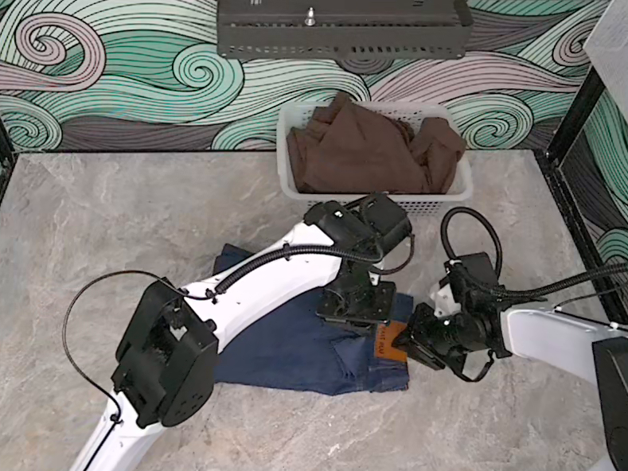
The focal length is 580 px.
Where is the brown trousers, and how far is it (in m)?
(346, 145), 1.135 m
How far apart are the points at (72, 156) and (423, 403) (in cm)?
85.5
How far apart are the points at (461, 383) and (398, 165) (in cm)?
41.4
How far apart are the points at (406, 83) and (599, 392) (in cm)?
78.2
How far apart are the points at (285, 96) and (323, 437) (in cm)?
66.1
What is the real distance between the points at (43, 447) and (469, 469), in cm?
62.0
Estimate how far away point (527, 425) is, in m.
0.875
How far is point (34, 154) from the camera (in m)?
1.272
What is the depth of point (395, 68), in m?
1.149
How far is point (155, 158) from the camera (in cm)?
125.0
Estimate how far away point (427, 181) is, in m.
1.109
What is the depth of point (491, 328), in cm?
70.5
